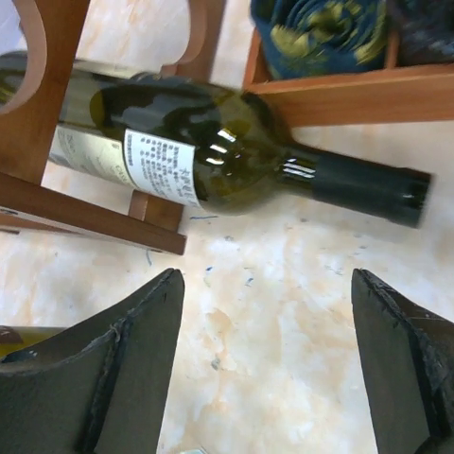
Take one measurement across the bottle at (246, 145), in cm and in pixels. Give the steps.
True span ≈ 6.8 cm
Edges: (228, 214), (259, 97)
Span in the image = sqrt((259 - 228)^2 + (214 - 97)^2) = 121 px
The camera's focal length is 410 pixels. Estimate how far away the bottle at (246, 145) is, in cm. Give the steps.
Distance = focal length * true span / span in the image = 410 * 6.8 / 121 = 23.0 cm
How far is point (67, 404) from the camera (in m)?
0.06
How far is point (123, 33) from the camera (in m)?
0.40
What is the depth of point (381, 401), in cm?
10.8
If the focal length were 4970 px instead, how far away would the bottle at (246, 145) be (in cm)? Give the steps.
Distance = focal length * true span / span in the image = 4970 * 6.8 / 121 = 279.3 cm
